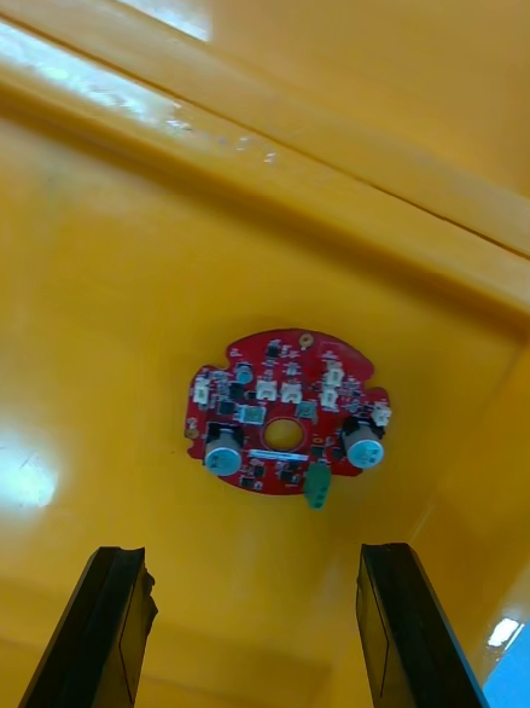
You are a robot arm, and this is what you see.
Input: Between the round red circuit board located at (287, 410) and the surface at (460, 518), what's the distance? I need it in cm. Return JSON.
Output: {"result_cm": 10}
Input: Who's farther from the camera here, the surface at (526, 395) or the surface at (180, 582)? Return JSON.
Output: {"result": "surface at (180, 582)"}
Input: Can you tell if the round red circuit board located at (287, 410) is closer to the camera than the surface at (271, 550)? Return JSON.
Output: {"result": true}
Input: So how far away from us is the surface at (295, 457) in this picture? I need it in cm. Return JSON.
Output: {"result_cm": 23}
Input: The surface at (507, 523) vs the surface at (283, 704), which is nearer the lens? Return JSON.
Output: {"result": "surface at (507, 523)"}
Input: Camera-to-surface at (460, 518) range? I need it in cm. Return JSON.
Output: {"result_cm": 23}
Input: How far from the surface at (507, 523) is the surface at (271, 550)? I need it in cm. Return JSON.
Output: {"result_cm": 12}
